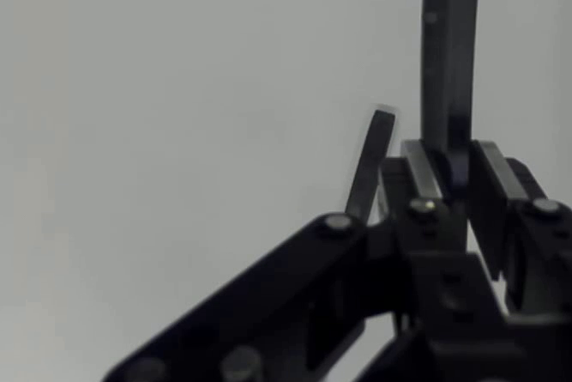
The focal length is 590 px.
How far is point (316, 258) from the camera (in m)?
0.11
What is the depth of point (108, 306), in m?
0.29
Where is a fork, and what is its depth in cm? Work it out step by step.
Position in the image: (448, 50)
Edges: (420, 78), (473, 81)
Size in the image = sqrt((473 - 420)^2 + (81 - 78)^2) = 53 px
Real size ≈ 1.5 cm
Depth = focal length * real size / size in the image = 590 * 1.5 / 53 = 16.7 cm
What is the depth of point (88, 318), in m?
0.29
